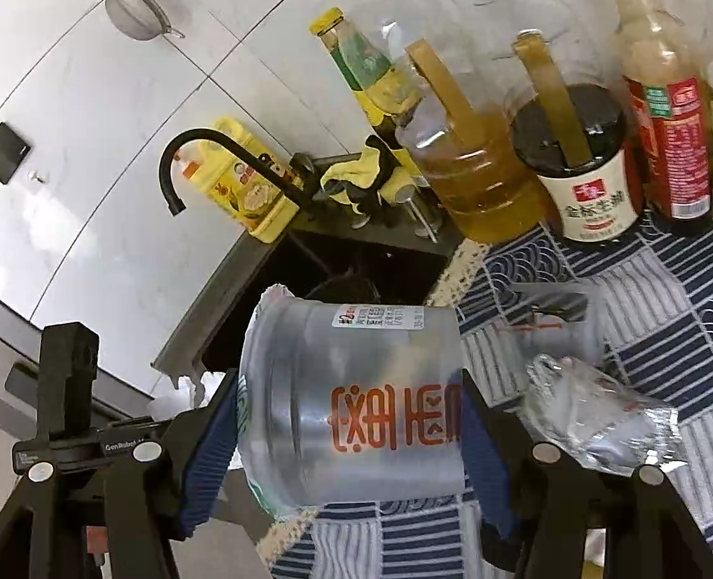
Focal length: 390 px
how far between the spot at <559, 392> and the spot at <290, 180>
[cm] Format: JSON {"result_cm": 63.8}
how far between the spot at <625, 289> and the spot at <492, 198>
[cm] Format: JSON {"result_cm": 14.8}
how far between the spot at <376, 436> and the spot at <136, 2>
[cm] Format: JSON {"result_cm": 68.6}
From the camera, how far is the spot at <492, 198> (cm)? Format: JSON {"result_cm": 33.7}
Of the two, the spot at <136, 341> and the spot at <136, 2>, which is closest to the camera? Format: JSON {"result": "spot at <136, 2>"}
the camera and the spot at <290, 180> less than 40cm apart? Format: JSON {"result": false}
